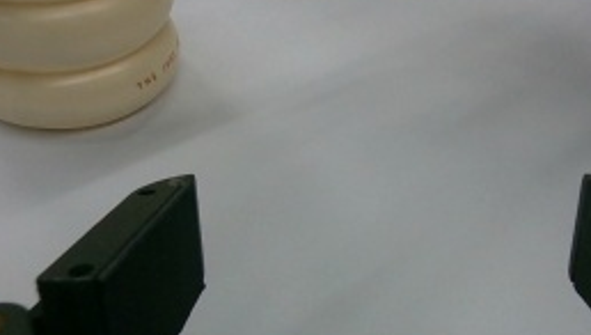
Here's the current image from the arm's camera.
### Verify: the spot at pixel <399, 53> has smaller depth from the camera than the spot at pixel <314, 173>.
No

### What's the length of the vector from the spot at pixel <90, 28> to the spot at pixel <314, 173>?
11.2 cm

### From where this photo was taken, how far away is the spot at pixel <83, 253>?
7.4 cm

### Tell me the distance between the camera and the spot at pixel <115, 63>.
22.7 cm

### The spot at pixel <90, 28> — depth?
20.7 cm

### Does the spot at pixel <576, 51> or the spot at pixel <413, 83> sit farther from the camera?
The spot at pixel <576, 51>

### Can you measure the spot at pixel <576, 51> to the spot at pixel <413, 83>?
14.5 cm

